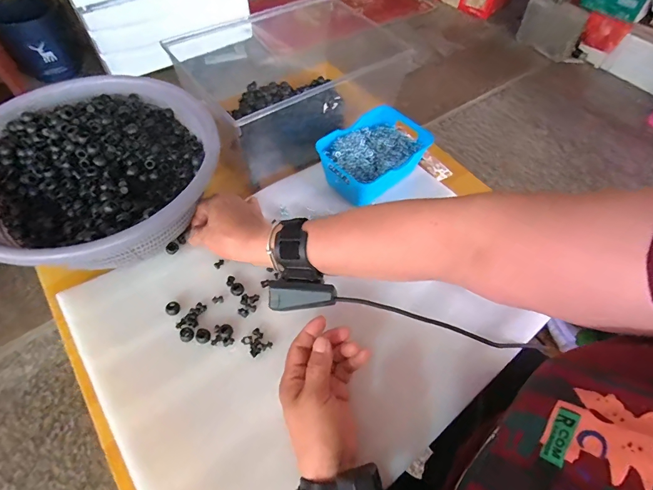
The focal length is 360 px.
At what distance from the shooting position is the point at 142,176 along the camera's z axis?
435mm

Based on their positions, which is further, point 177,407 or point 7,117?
point 7,117

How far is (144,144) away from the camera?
45.3 cm

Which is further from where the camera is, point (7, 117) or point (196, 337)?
point (7, 117)

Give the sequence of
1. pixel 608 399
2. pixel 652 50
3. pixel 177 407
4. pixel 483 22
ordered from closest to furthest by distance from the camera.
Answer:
1. pixel 608 399
2. pixel 177 407
3. pixel 652 50
4. pixel 483 22

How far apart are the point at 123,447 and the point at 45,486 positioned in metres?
0.644

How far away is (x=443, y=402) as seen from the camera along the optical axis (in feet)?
1.275

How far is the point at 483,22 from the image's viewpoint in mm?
2074

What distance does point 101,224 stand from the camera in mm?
378

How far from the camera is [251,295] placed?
0.431 meters

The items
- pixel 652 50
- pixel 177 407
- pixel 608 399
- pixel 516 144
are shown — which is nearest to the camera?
pixel 608 399

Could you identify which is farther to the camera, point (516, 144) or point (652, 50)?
point (652, 50)

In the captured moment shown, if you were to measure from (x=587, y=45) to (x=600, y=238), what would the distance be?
2.148 metres

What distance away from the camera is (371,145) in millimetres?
523

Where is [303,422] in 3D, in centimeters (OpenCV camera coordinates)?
(-2.0, 15.3, 31.2)

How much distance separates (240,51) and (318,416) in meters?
1.726

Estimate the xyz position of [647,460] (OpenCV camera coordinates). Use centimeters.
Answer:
(14.8, 9.9, 16.7)

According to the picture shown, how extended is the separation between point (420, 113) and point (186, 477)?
6.256 ft

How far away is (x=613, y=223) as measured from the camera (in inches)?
8.47

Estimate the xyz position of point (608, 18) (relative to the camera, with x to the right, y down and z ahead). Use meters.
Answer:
(1.303, -1.049, 1.675)

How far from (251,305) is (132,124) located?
27.1cm

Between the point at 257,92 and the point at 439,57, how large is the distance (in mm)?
1415

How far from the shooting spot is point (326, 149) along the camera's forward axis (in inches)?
19.79
